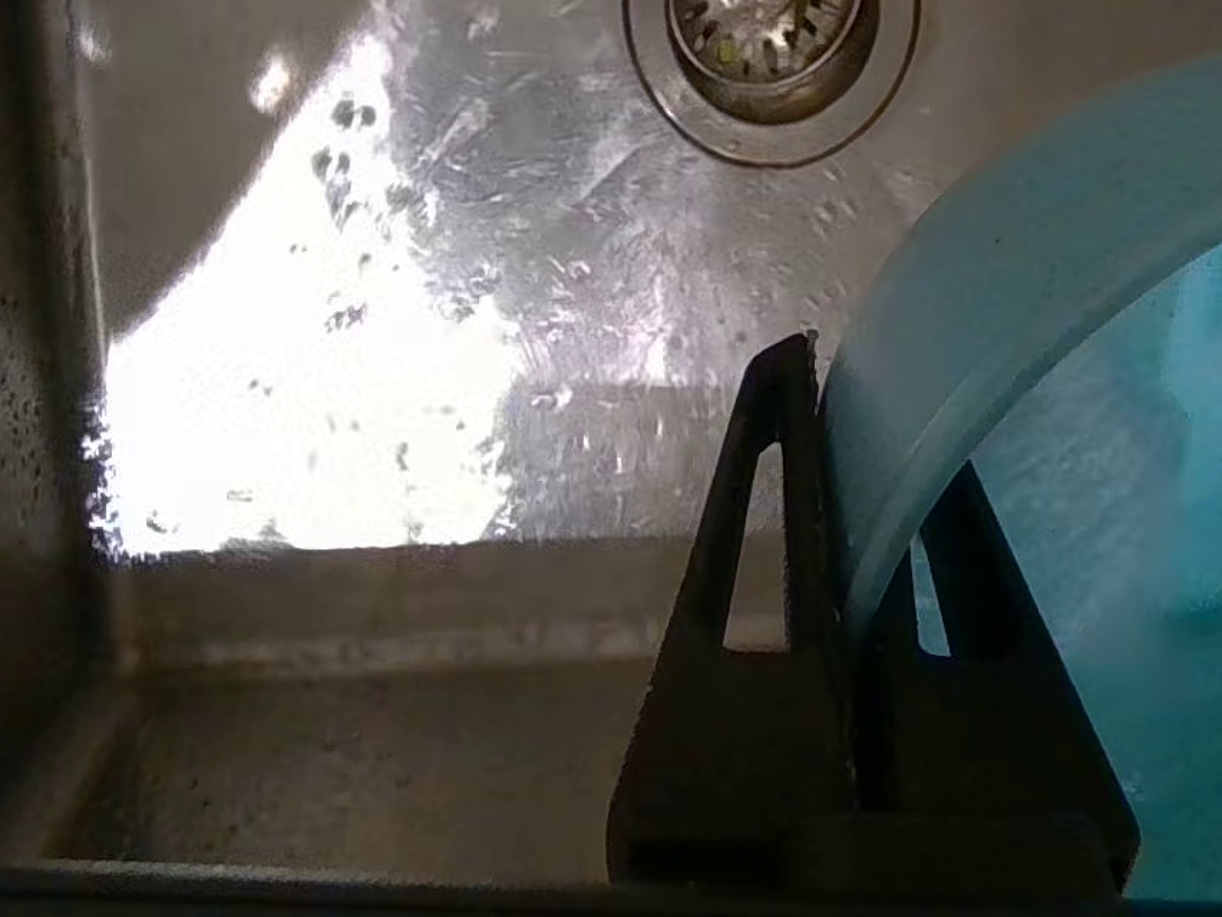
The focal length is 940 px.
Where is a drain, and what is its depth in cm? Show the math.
Position in the image: (772, 43)
Opposite edges: (626, 24), (915, 24)
Span in the image = 915 − 626 = 289 px
Actual span ≈ 11.1 cm
Depth = focal length × actual span / span in the image = 940 × 11.1 / 289 = 36.1 cm
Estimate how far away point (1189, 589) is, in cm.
16.4
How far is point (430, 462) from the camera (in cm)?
36.3
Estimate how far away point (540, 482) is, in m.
0.38
